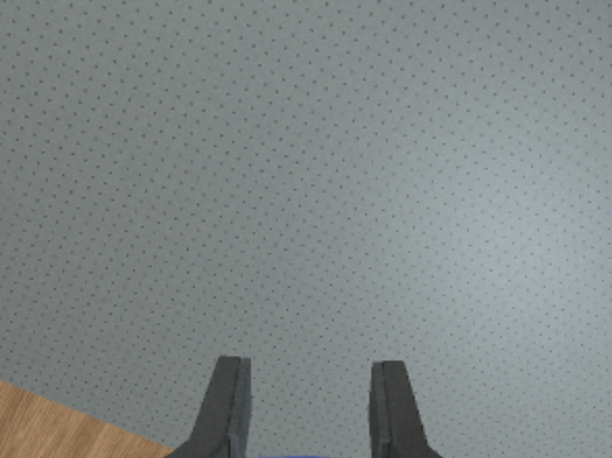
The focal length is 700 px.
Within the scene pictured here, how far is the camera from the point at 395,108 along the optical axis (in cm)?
49.0

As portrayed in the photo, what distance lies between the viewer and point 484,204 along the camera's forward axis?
522 mm

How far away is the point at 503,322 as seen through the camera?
0.568 meters

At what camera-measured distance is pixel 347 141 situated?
50.0 centimetres

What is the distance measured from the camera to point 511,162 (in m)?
0.509

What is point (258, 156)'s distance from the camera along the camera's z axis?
19.85 inches

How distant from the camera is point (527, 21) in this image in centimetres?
46.7
